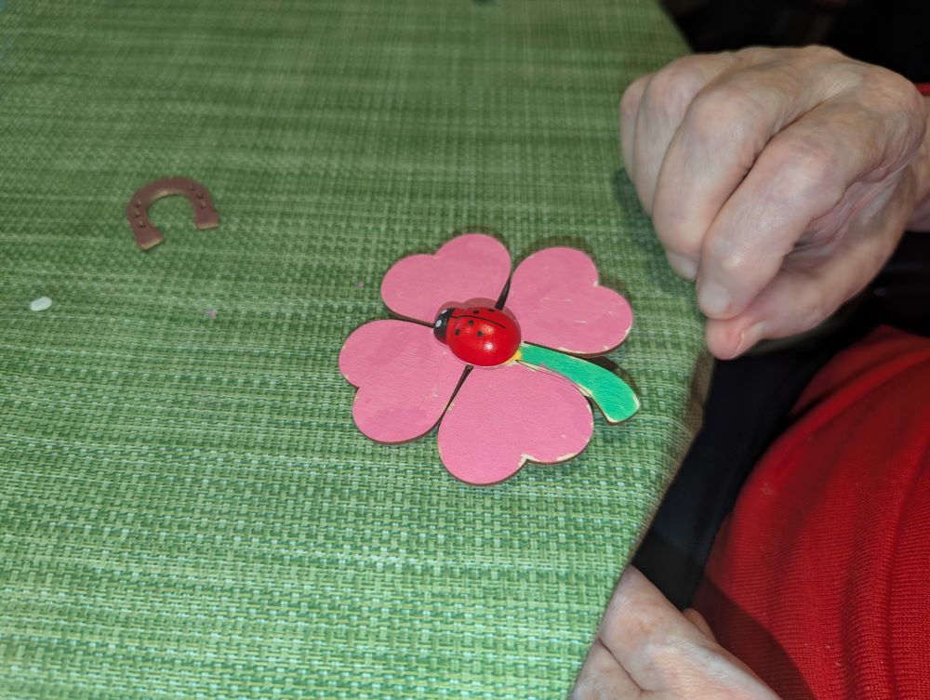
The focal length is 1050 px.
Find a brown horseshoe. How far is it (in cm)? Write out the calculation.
Pixel: (165, 191)
Edges: (127, 218), (209, 197)
Span in pixels = √((209 - 127)² + (218 - 197)²) = 85 px
True span ≈ 2.4 cm
Distance = focal length × true span / span in pixels = 1050 × 2.4 / 85 = 29.6 cm
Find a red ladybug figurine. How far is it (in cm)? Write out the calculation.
Pixel: (479, 334)
Edges: (433, 323), (519, 344)
Span in pixels = √((519 - 433)² + (344 - 323)²) = 89 px
True span ≈ 2.2 cm
Distance = focal length × true span / span in pixels = 1050 × 2.2 / 89 = 26.0 cm
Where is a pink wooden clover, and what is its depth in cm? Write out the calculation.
Pixel: (490, 356)
Edges: (342, 370), (624, 336)
Span in pixels = √((624 - 342)² + (370 - 336)²) = 284 px
True span ≈ 7.1 cm
Distance = focal length × true span / span in pixels = 1050 × 7.1 / 284 = 26.2 cm
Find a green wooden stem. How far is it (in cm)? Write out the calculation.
Pixel: (586, 380)
Edges: (521, 344), (638, 409)
Span in pixels = √((638 - 521)² + (409 - 344)²) = 134 px
True span ≈ 3.3 cm
Distance = focal length × true span / span in pixels = 1050 × 3.3 / 134 = 25.9 cm
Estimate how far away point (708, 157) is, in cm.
26.5
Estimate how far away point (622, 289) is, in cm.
28.4
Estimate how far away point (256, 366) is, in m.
0.27
